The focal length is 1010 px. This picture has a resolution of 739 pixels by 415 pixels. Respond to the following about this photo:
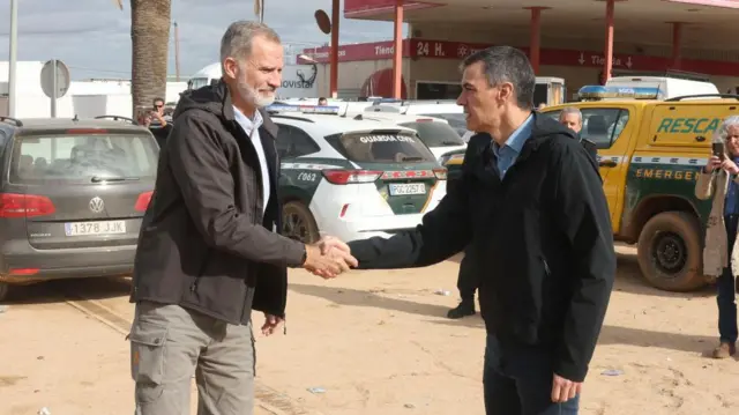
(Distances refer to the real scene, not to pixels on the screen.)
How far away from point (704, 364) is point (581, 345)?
179 inches

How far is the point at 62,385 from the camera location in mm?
6625

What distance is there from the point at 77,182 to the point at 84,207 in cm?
25

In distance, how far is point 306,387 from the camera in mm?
6590

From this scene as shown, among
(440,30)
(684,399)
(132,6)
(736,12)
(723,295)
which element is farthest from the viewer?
(440,30)

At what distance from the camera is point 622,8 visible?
29.9 m

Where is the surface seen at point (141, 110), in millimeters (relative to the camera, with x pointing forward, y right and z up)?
(19203, -4336, 1844)

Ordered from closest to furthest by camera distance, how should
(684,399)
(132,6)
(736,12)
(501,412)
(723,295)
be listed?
(501,412) → (684,399) → (723,295) → (132,6) → (736,12)

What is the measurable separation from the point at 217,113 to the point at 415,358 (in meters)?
4.03

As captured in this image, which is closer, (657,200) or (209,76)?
(657,200)

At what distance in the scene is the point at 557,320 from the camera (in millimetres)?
3424

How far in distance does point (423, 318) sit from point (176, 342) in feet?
17.6

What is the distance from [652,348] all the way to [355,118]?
5738 millimetres

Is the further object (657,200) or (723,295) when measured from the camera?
(657,200)

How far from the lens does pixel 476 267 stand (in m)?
3.66

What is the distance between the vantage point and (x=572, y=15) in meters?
32.4

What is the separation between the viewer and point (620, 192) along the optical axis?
10.9 metres

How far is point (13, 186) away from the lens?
887 cm

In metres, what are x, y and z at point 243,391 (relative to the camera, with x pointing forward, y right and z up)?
(4.14, -0.52, -0.75)

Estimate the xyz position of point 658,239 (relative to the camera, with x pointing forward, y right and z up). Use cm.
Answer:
(1069, 306, -34)

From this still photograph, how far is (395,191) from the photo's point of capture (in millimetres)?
11453

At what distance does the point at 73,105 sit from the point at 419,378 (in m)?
41.1
